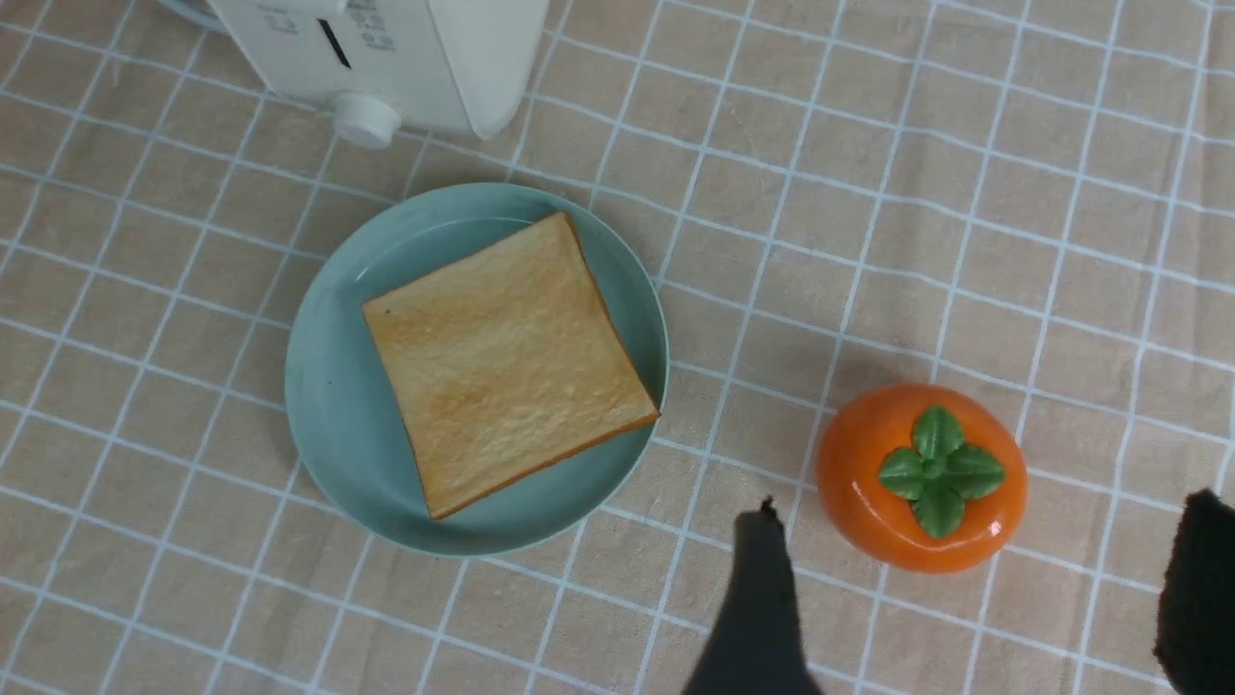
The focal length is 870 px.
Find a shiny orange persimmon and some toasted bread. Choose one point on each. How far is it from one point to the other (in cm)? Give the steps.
Shiny orange persimmon: pixel (868, 432), depth ≈ 37.1 cm
Toasted bread: pixel (516, 384), depth ≈ 40.2 cm
Offset in the image plane ≈ 15.5 cm
Depth offset = 40.2 − 37.1 = 3.1 cm
Total distance = √(offset in the image plane² + depth offset²) = √(15.5² + 3.1²) = 15.8 cm
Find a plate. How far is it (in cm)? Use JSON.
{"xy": [452, 220], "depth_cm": 44.8}
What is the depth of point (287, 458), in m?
0.43
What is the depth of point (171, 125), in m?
0.47
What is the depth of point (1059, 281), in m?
0.44
